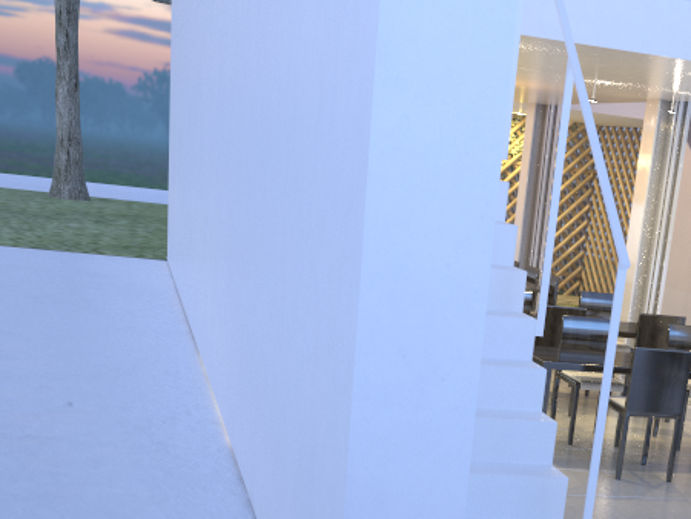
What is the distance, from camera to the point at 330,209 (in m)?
2.20

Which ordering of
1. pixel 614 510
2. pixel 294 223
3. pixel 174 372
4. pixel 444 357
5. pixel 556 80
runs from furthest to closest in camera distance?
1. pixel 556 80
2. pixel 174 372
3. pixel 614 510
4. pixel 294 223
5. pixel 444 357

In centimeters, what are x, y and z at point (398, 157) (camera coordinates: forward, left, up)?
(189, -8, 13)

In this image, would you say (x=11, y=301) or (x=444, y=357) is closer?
(x=444, y=357)

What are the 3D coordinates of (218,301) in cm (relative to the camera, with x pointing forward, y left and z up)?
(457, 43, -16)

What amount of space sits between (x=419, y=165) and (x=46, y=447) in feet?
7.15

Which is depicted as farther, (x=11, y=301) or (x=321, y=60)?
(x=11, y=301)

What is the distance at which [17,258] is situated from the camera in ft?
28.3

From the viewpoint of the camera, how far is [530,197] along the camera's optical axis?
779 centimetres

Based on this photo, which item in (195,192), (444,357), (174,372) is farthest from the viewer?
(195,192)

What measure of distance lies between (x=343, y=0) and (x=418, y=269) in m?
0.49

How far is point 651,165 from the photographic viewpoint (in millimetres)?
5876

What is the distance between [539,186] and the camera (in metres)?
7.72

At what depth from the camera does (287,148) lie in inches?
110

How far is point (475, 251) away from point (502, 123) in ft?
0.58

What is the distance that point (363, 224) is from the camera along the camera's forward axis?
190cm

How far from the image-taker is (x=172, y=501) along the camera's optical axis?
3275 millimetres

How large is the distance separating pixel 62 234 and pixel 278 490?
27.0 feet

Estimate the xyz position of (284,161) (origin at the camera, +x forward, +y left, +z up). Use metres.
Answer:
(2.85, 0.12, 0.19)

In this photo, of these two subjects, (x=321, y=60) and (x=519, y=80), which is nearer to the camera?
(x=321, y=60)

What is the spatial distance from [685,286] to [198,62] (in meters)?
3.05

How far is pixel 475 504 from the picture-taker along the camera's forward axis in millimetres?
2527

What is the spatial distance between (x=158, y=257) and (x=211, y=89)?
4.55m
